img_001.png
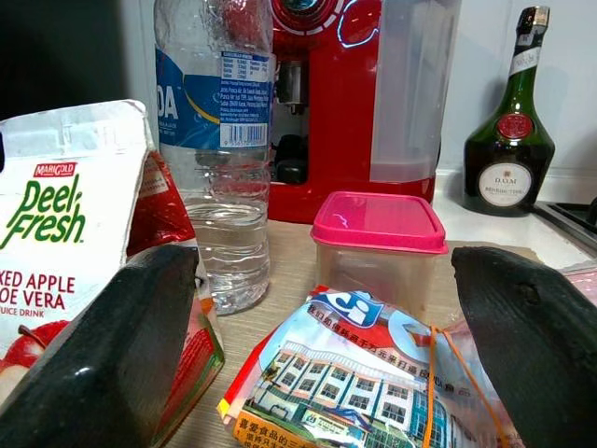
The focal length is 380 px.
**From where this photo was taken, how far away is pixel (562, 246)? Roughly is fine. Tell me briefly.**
Pixel (562, 246) lies at roughly 36 centimeters from the camera.

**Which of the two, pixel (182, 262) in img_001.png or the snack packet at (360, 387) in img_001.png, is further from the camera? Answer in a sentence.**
As for pixel (182, 262) in img_001.png and the snack packet at (360, 387) in img_001.png, the farther away is the snack packet at (360, 387) in img_001.png.

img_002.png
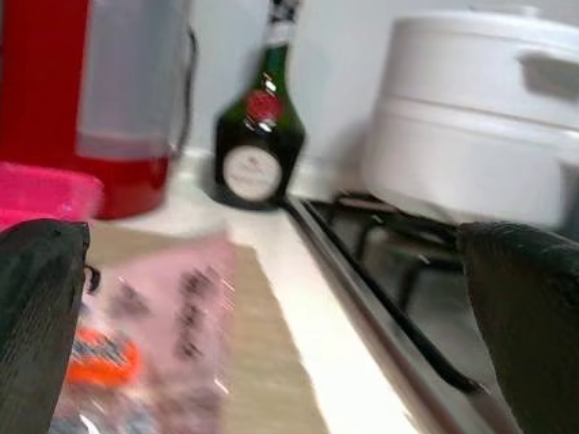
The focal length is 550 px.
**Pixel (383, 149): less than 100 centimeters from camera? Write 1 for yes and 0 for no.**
1

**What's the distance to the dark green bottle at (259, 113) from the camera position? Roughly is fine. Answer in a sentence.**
The camera is separated from the dark green bottle at (259, 113) by 55 centimeters.

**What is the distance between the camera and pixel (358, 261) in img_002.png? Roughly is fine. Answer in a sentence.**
From where the picture was taken, pixel (358, 261) in img_002.png is about 44 centimeters away.

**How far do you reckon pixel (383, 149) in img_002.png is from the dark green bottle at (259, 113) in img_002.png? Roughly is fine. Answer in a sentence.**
The Euclidean distance from pixel (383, 149) in img_002.png to the dark green bottle at (259, 113) in img_002.png measures 13 centimeters.

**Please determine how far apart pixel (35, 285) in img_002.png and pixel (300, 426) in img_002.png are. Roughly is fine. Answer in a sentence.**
Measured point to point, pixel (35, 285) in img_002.png and pixel (300, 426) in img_002.png are 19 centimeters apart.

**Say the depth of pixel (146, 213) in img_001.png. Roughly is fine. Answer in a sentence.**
The distance from the camera to pixel (146, 213) in img_001.png is 14 centimeters.

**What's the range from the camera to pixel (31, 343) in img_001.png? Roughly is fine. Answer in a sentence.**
Along the camera's viewing axis, pixel (31, 343) in img_001.png is 12 centimeters out.

